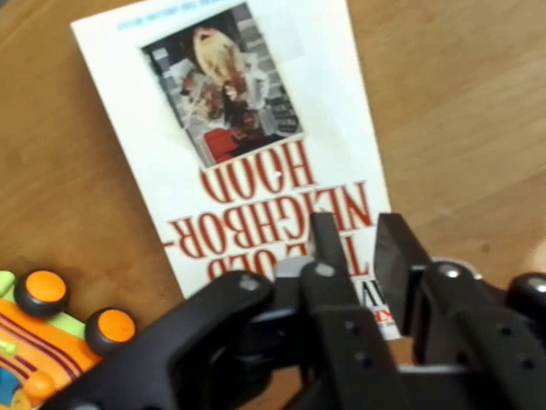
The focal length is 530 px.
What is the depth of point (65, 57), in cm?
24.4
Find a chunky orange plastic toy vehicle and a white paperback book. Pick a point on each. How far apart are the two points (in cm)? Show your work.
Chunky orange plastic toy vehicle: at (9, 349), depth: about 27.0 cm
White paperback book: at (221, 59), depth: about 21.6 cm
Gap in the image plane: about 17.4 cm
Depth gap = 27.0 - 21.6 = 5.4 cm
Total distance = sqrt(gap in the image plane^2 + depth gap^2) = sqrt(17.4^2 + 5.4^2) = 18.2 cm
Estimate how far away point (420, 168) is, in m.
0.239
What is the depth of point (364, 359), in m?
0.089
